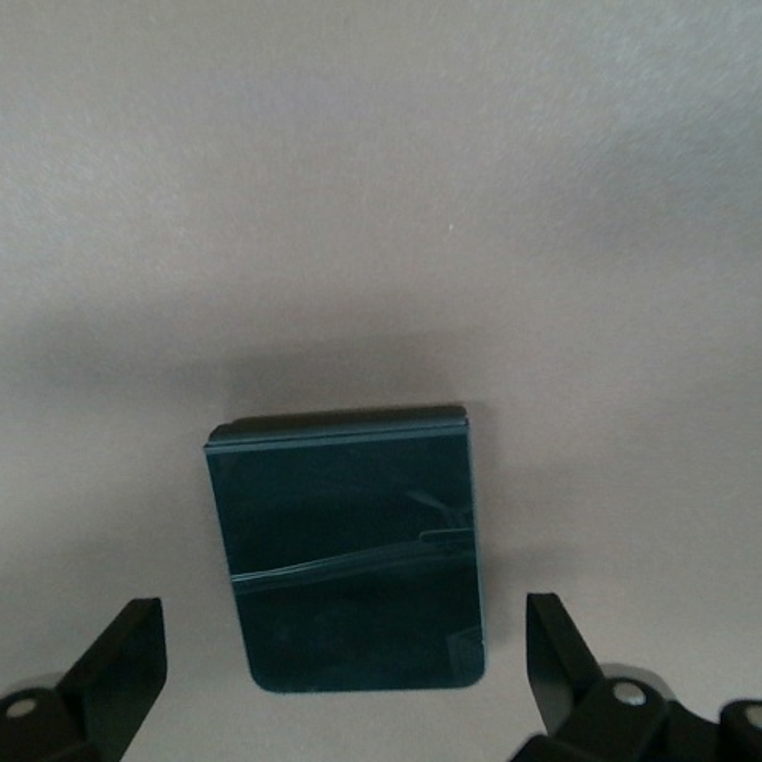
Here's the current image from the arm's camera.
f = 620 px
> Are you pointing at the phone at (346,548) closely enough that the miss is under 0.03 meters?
yes
